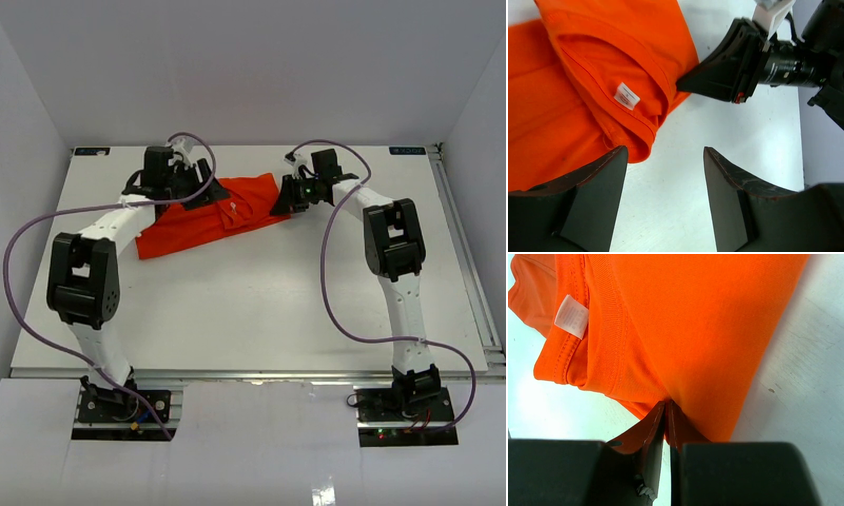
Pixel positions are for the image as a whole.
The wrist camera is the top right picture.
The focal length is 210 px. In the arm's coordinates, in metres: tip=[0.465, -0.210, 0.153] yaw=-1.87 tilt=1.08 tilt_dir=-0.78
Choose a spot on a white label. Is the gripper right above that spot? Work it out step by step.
White label: pixel (626, 95)
Where the gripper would land: (604, 143)
Offset right in the picture ≈ 0.012 m
Offset up in the picture ≈ 0.052 m
Picture right, in the arm's axes = (cos(yaw), sin(yaw)) = (cos(-1.87), sin(-1.87)) = (-0.295, -0.956)
Picture up, in the arm's axes = (-sin(yaw), cos(yaw)) = (0.956, -0.295)
Move = offset right × picture right + offset up × picture up = 0.012 × (-0.295, -0.956) + 0.052 × (0.956, -0.295) = (0.046, -0.027) m
Target = tip + move = (0.465, -0.210) + (0.046, -0.027) = (0.511, -0.237) m
Length of the move = √(0.046² + (-0.027)²) = 0.053 m
Lined up (within 0.02 m)? 0.053 ≥ 0.02, so no
